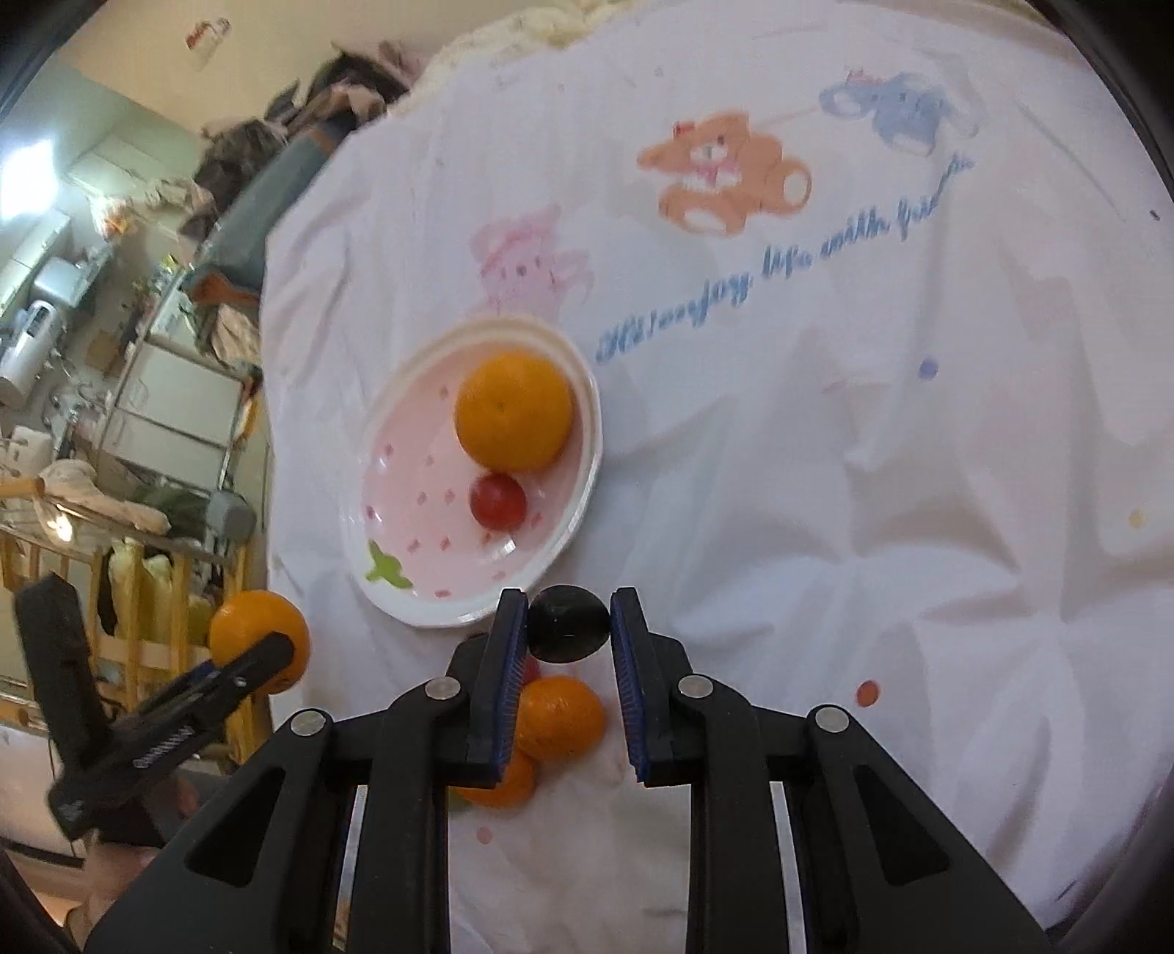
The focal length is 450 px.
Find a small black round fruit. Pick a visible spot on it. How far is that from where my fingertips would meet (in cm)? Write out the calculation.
Where the fingertips would meet: pixel (573, 613), depth: about 12.9 cm
Small black round fruit: pixel (569, 623), depth: about 11.9 cm
Forward = object depth - fingertip depth = 11.9 - 12.9 = -1.0 cm
Right of the fingertips: about -0.1 cm
Down from the fingertips: about 0.0 cm
Distance = sqrt(forward^2 + right^2 + down^2) = sqrt((-1.0)^2 + (-0.1)^2 + 0.0^2) = 1.0 cm
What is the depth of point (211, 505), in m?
1.554
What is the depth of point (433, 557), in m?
0.275
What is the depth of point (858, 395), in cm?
16.6
